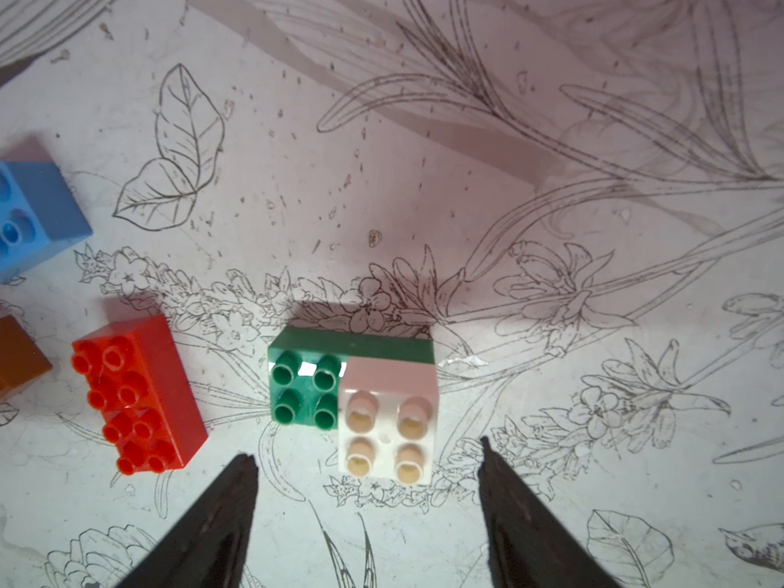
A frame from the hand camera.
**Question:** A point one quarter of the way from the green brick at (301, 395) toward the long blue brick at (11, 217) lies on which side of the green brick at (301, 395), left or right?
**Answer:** left

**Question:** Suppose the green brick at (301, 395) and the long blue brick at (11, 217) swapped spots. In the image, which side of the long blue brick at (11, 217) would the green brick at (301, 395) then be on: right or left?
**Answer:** left

